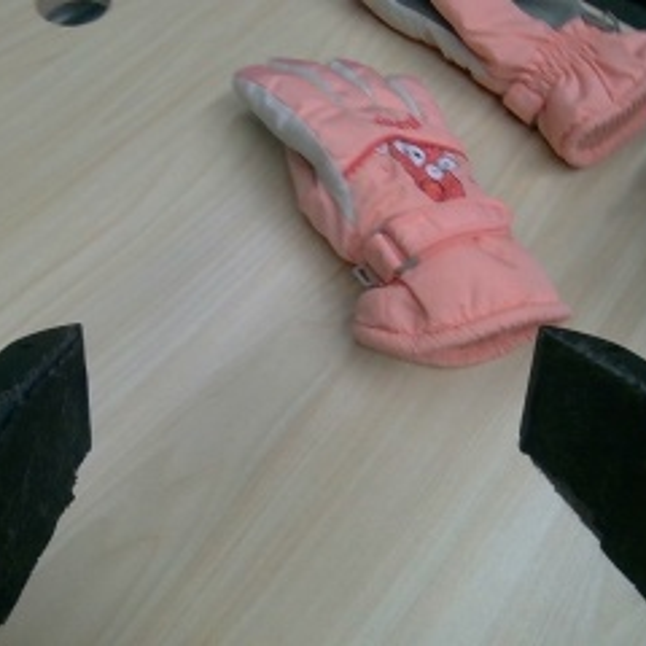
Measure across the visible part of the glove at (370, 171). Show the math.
Physical size ~ 18.9 cm
Edge pixels: (304, 60), (484, 360)
Size in pixels = sqrt((484 - 304)**2 + (360 - 60)**2) = 350 px
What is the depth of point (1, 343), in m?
0.282
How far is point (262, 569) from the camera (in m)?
0.247
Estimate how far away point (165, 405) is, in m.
0.274
